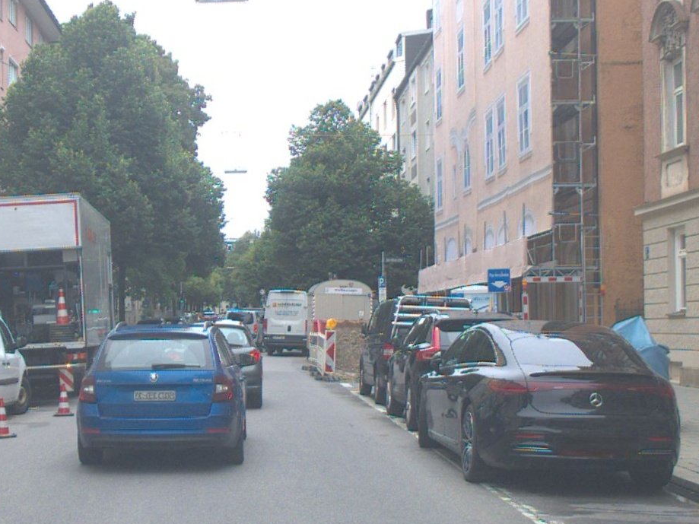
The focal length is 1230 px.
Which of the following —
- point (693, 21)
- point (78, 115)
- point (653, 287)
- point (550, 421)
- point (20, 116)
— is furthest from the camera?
point (78, 115)

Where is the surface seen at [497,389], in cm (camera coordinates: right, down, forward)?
(135, 111, 1138)

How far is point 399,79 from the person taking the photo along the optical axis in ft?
249

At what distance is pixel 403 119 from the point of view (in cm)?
7427

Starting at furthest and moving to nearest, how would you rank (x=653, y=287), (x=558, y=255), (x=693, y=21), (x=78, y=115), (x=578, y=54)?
(x=78, y=115) > (x=558, y=255) > (x=578, y=54) > (x=653, y=287) > (x=693, y=21)

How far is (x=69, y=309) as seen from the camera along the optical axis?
23.7 metres

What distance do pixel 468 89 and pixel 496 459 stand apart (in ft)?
109

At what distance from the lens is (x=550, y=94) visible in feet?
106

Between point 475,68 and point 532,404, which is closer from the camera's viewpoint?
point 532,404

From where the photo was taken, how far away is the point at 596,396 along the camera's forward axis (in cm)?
1118

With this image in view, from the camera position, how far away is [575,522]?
9.68m

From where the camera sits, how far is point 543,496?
36.4 ft

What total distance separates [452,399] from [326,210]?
44.0m

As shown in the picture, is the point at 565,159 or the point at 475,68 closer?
the point at 565,159

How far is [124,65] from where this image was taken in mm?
42663

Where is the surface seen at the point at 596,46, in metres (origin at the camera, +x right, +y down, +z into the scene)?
(6.38, -5.31, 32.96)

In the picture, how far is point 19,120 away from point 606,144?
20550 millimetres

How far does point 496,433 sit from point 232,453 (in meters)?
2.86

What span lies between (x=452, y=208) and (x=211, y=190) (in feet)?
39.4

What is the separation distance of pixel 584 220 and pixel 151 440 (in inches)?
867

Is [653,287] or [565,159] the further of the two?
[565,159]

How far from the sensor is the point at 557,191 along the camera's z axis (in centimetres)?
3214

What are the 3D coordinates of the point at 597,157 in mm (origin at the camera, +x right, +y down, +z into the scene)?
(6388, -2580, 32857)
